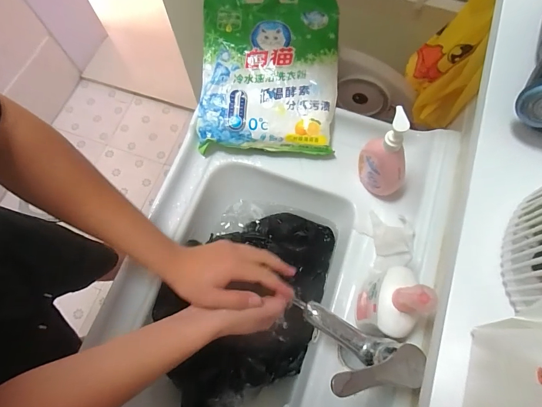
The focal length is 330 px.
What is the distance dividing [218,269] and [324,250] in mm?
285

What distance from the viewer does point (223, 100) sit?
24.53 inches

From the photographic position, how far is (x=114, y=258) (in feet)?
3.036

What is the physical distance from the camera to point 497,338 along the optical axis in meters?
0.179

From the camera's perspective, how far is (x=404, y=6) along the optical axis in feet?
2.382

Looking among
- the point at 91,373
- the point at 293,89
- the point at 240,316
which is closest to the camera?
the point at 91,373

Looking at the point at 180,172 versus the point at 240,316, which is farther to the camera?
the point at 180,172

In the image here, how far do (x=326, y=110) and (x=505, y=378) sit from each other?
1.710 feet

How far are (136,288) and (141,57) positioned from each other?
160.9 centimetres

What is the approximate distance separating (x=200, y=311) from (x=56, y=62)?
1.624 metres

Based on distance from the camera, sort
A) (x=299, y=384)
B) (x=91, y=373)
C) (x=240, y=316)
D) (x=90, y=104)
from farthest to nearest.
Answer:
(x=90, y=104)
(x=299, y=384)
(x=240, y=316)
(x=91, y=373)

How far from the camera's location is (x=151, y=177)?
4.699 feet

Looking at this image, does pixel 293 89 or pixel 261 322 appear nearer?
pixel 261 322

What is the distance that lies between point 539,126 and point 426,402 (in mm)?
203

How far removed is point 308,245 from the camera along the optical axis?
2.081 ft

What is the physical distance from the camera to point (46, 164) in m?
0.362

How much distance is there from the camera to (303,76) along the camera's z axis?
625 millimetres

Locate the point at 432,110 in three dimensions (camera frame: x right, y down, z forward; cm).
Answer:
(32.2, -18.5, 66.4)

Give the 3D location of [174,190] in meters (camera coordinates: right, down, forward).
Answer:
(-0.176, -0.023, 0.607)

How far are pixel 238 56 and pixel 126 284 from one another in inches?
17.86

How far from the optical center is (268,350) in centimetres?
57.8

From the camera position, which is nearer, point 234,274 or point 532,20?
point 532,20

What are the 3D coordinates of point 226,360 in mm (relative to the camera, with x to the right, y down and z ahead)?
(-76, 264, 560)
